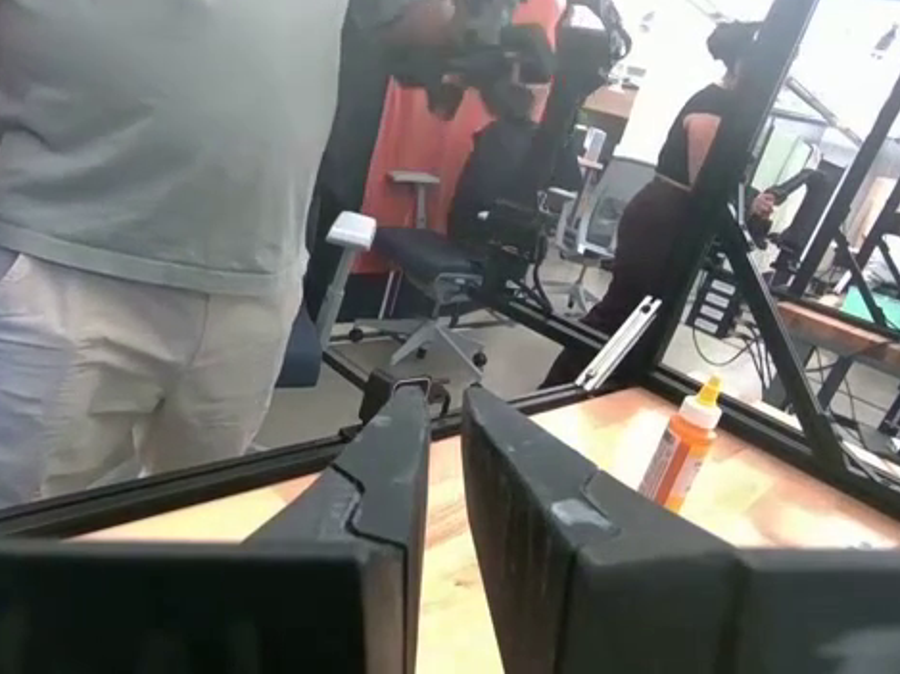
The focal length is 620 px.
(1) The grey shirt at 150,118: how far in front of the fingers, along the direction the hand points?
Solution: ~369 mm
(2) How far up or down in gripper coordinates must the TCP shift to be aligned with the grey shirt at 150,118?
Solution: up 42 mm
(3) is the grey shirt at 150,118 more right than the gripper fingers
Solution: no
